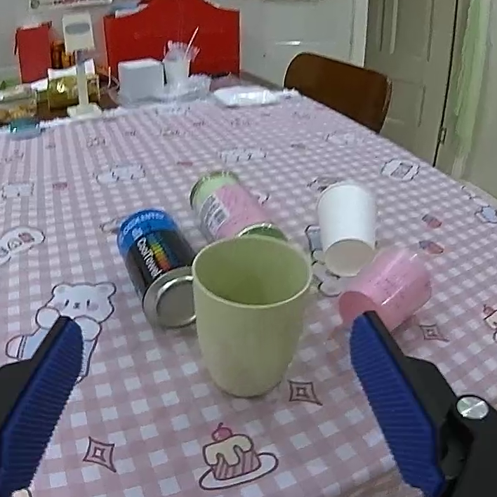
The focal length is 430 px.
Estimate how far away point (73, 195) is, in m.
0.599
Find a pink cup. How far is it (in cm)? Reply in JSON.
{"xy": [387, 293], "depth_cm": 33.0}
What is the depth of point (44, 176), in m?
0.658
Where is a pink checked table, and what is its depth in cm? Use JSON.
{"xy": [141, 482], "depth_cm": 24.0}
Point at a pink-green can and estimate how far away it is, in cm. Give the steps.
Pixel: (229, 212)
Opposite edges: (203, 235), (256, 196)
Apparent size = sqrt((256 - 203)^2 + (235 - 196)^2) = 66 px
Physical size: about 6.8 cm
Depth = focal length * physical size / apparent size = 430 * 6.8 / 66 = 44.3 cm
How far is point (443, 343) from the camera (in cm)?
34.1
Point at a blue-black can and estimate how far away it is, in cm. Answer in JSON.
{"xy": [156, 268], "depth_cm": 35.2}
